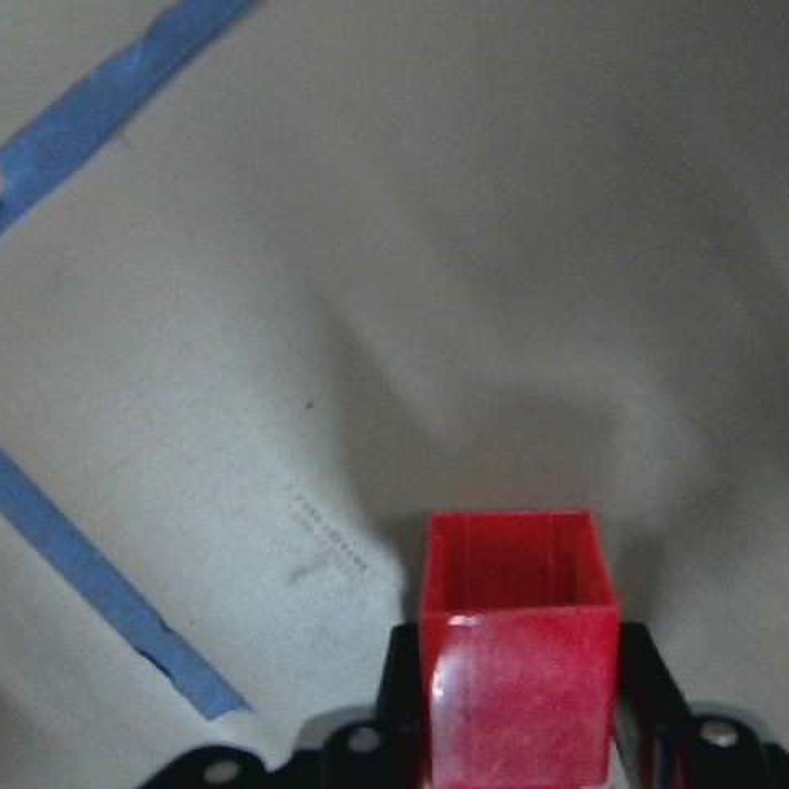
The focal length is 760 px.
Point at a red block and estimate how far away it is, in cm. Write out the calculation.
Position in the image: (518, 612)
Opposite edges: (419, 649), (615, 649)
Size in pixels = 615 - 419 = 196 px
Real size ≈ 3.2 cm
Depth = focal length × real size / size in pixels = 760 × 3.2 / 196 = 12.4 cm
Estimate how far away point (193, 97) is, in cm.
12.1
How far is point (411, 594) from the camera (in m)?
0.153
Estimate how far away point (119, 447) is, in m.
0.142
